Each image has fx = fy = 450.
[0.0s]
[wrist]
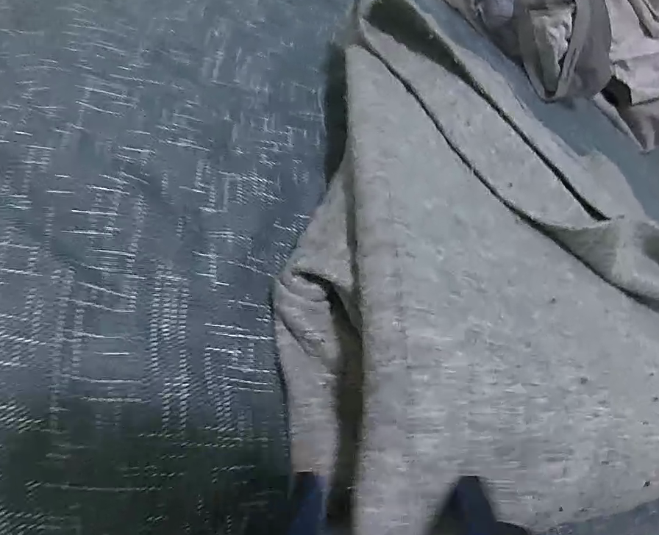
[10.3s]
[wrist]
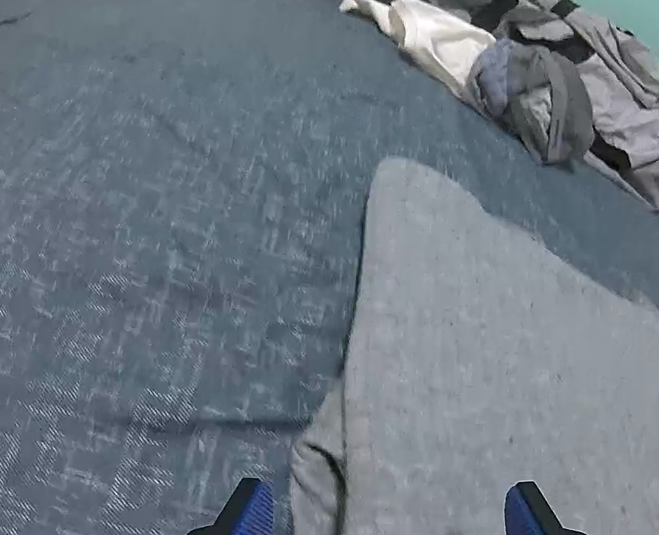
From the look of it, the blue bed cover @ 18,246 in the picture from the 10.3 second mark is 20 cm from the camera.
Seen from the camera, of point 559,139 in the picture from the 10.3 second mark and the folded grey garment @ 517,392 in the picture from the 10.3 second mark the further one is point 559,139 in the picture from the 10.3 second mark.
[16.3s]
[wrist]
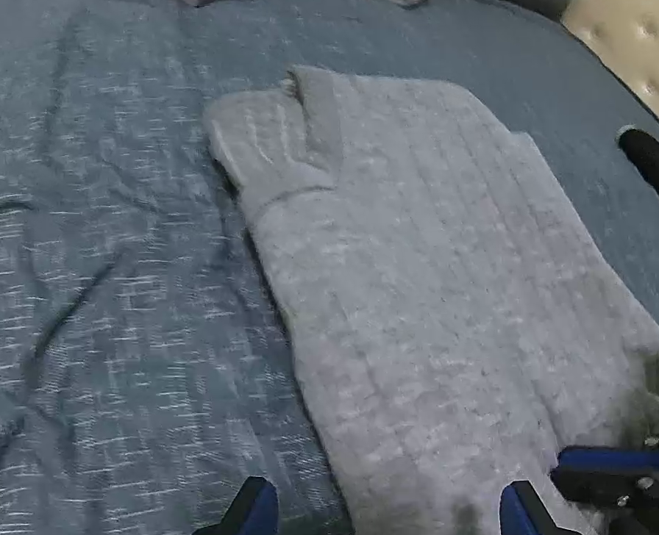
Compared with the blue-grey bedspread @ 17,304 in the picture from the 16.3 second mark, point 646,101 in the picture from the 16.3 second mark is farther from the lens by 56 cm.
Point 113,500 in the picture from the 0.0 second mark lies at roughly 10 cm from the camera.
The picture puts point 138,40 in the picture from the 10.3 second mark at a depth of 40 cm.
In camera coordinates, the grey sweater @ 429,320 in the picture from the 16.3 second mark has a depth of 20 cm.
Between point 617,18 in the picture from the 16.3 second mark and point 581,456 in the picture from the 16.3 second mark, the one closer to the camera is point 581,456 in the picture from the 16.3 second mark.
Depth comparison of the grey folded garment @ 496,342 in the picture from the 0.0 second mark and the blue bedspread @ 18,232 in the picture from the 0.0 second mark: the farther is the grey folded garment.
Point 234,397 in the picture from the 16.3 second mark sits 19 cm from the camera.
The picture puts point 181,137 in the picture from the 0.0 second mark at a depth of 16 cm.
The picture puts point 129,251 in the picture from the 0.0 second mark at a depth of 13 cm.
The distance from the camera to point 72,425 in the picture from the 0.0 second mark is 10 cm.
